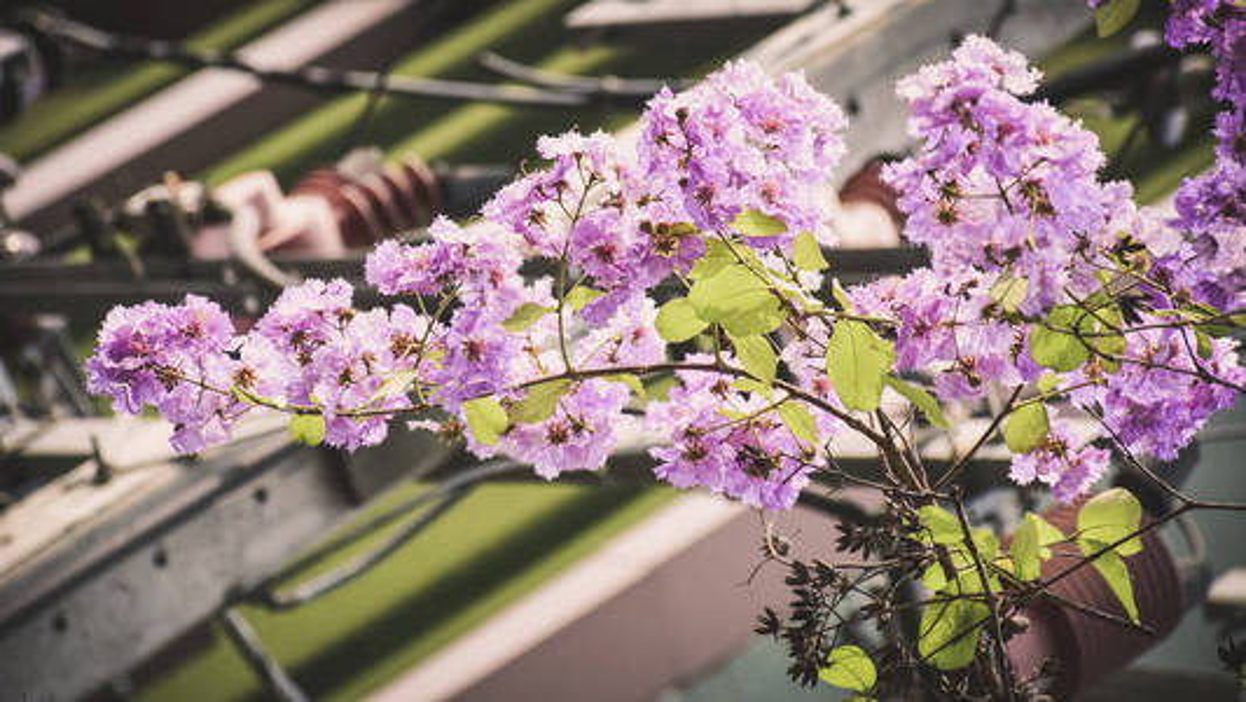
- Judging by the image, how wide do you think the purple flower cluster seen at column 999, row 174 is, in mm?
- around 119 mm
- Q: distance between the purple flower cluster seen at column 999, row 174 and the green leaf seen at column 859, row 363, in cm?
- around 14.2 cm
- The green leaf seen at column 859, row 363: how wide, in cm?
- around 4.1 cm
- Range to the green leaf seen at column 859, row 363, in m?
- around 1.183 m
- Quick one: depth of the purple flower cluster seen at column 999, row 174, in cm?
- around 113.6 cm
